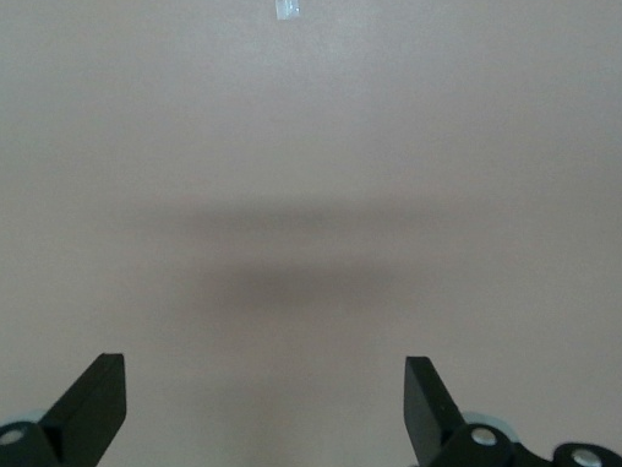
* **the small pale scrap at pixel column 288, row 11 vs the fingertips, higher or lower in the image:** higher
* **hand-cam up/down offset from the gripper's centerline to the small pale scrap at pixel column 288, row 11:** up: 22 cm
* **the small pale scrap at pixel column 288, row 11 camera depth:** 51 cm
